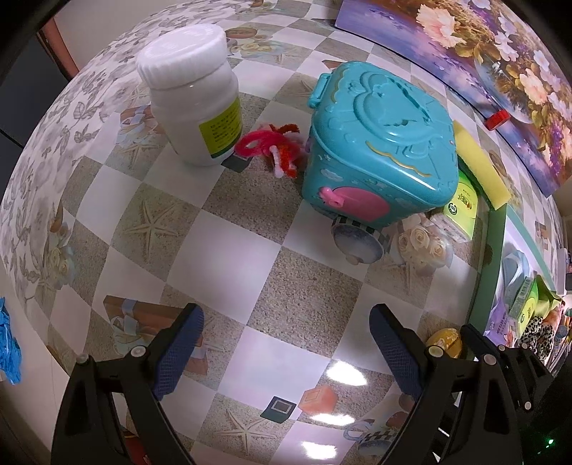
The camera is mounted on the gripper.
3D distance between pixel [225, 137] and the white bottle located at [193, 104]: 4.1 cm
the white bottle located at [193, 104] depth value: 9.4 cm
the puff located at [445, 342] z-depth: 13.3 cm
the teal toy box located at [379, 143] distance from lens: 7.7 cm
depth of pixel [179, 274]: 14.6 cm
